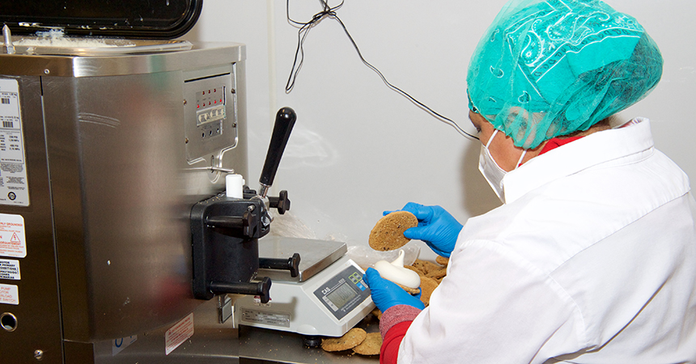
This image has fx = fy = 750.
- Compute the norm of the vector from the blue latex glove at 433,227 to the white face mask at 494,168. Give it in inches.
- approx 11.4 inches
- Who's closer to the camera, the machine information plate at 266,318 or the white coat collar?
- It looks like the white coat collar is nearer.
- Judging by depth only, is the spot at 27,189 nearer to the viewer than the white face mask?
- Yes
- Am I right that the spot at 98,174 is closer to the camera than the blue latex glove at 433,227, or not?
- Yes
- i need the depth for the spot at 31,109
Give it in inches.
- Around 35.2 inches.
